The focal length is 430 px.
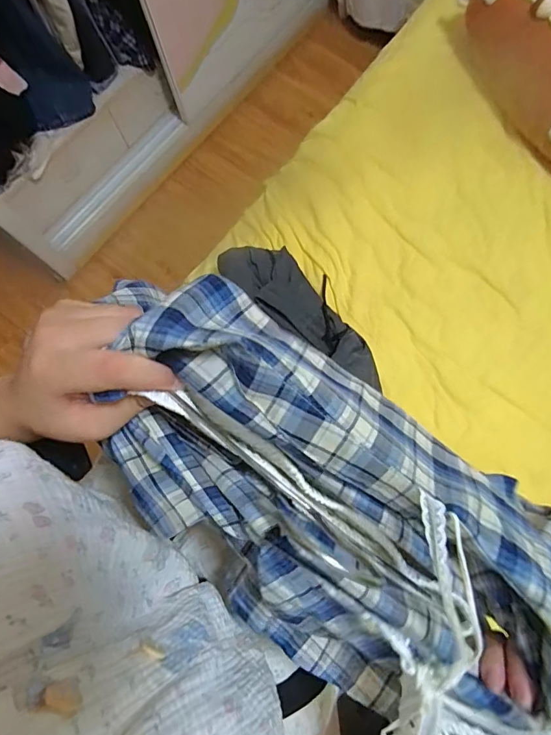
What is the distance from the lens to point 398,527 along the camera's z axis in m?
0.269

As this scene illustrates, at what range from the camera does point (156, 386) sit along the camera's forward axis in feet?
0.805

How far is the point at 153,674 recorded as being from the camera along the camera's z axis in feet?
0.727

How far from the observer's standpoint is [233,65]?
1.811 meters

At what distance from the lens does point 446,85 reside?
3.652ft

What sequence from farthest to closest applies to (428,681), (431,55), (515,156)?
(431,55) → (515,156) → (428,681)

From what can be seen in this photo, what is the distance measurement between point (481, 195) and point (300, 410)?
39.28 inches

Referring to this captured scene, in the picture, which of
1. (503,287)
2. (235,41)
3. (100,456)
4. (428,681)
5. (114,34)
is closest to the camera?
(428,681)

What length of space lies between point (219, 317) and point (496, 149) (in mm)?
1099

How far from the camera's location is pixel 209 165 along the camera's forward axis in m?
1.931

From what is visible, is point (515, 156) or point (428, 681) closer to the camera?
point (428, 681)

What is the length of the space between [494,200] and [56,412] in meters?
1.069

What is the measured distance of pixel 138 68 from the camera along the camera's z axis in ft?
5.269

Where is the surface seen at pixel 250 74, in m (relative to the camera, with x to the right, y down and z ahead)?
(-0.101, -1.239, 1.891)

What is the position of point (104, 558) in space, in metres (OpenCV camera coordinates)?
(-0.100, 0.113, 0.261)

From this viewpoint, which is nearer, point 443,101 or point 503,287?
point 503,287

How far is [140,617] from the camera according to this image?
0.932ft

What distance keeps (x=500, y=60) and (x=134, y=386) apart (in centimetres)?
124.7

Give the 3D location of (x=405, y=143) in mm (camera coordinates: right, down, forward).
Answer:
(318, -543, 1048)

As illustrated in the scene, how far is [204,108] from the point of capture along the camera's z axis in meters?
1.845

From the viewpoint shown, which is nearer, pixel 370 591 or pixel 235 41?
pixel 370 591

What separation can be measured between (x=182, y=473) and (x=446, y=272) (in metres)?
0.870

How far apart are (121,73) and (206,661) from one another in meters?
1.862
